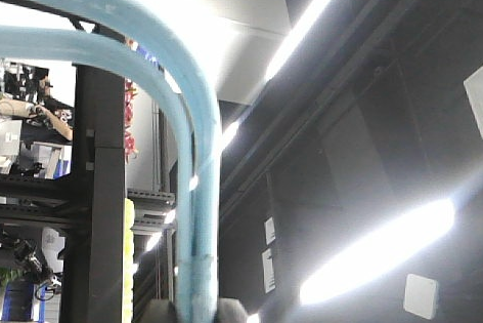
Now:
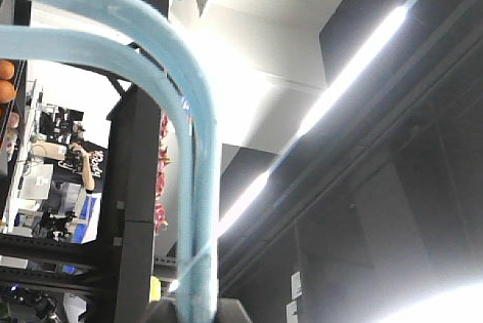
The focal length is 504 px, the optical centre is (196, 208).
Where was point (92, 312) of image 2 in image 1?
[70, 247]
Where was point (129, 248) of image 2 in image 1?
[101, 175]
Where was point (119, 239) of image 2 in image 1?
[91, 164]
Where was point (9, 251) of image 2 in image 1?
out of view
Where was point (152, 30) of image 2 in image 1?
moved
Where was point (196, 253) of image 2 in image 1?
moved
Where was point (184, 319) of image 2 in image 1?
on the gripper
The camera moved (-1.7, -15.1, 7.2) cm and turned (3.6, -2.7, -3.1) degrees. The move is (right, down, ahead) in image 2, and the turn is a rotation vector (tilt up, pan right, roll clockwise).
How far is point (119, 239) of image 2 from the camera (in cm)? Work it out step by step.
In image 1: (91, 164)
Lens distortion: small
Without the rotation = (91, 164) rotated by (-3.6, 2.7, 3.1) degrees = (118, 191)
Shift in y = 191 - 239 = -48 px
Pixels from centre = 191 - 208 = -17 px
Depth = (focal length * move down - pixels from centre * move ahead) / shift = (504 * (-15.1) - (-17) * 7.2) / (-48) = (-7610.4 - (-122.4)) / (-48) = -7488 / (-48) = 156.0 cm
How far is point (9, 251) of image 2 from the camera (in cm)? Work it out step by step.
In image 1: out of view, so can't triangulate
Depth by eye ~ 185.8 cm
